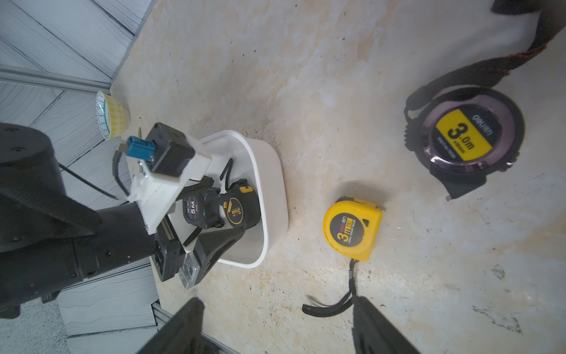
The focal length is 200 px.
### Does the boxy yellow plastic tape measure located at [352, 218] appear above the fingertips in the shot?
Yes.

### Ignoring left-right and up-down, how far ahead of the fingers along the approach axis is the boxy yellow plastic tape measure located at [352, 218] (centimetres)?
10.8cm.

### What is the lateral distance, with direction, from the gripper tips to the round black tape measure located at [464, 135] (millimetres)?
Right: 127mm.

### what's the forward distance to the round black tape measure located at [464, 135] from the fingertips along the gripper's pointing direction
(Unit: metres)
0.076m.

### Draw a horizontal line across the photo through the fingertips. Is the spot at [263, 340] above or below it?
Below.

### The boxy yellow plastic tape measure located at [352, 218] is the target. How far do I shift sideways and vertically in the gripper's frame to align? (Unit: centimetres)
Right: 7.4cm, then down: 2.9cm.

